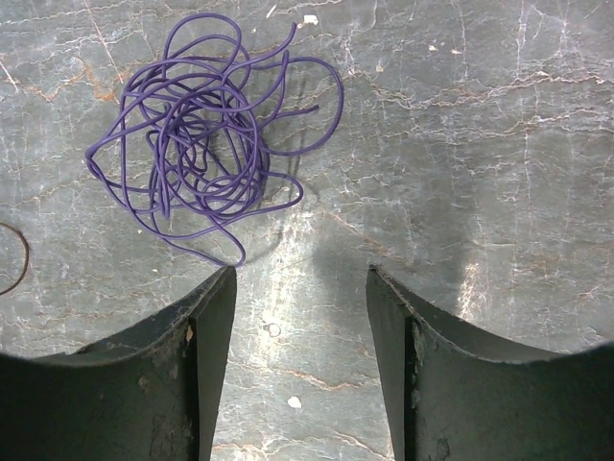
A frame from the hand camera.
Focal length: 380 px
L/R of the purple coil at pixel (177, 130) w.r.t. gripper: Left
fingers to the purple coil forward along the approach axis: 81 mm
